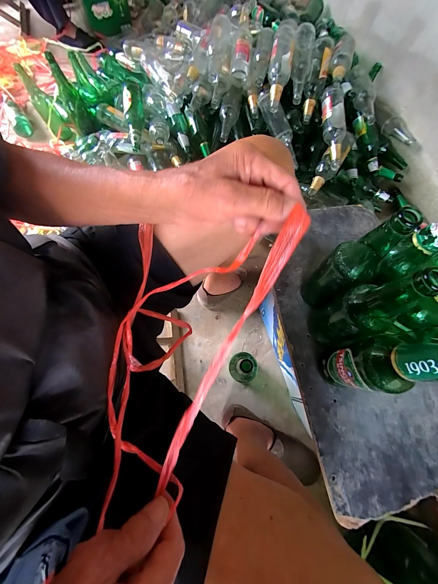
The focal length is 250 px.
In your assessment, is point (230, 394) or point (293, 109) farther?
point (293, 109)

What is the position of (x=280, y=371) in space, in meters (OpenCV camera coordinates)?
(0.185, 0.231, 0.742)

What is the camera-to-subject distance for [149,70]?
0.934 meters

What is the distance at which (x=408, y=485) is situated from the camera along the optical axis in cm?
41.1

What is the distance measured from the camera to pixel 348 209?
0.576 meters

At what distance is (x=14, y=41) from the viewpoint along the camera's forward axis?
1.315 m

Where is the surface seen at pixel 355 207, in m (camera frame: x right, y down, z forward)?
(0.336, -0.208, 0.577)

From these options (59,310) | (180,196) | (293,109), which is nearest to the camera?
(180,196)

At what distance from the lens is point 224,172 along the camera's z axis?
0.198 metres

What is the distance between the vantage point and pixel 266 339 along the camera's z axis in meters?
0.769

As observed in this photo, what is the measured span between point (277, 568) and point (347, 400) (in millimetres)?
278

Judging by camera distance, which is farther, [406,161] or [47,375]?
[406,161]

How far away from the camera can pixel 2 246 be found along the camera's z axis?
22.2 cm

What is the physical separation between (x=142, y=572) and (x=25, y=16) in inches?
106.05

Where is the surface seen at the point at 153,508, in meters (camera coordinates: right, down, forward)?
(-0.055, 0.181, 0.224)

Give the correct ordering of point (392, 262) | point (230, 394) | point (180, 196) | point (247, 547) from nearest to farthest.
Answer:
point (180, 196)
point (247, 547)
point (392, 262)
point (230, 394)

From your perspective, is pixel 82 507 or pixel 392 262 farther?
pixel 392 262

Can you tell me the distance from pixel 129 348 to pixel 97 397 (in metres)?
0.058

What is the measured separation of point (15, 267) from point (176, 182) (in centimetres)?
16.8

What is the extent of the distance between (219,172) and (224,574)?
0.339m

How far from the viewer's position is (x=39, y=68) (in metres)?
1.281

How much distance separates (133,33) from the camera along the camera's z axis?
1.371 meters
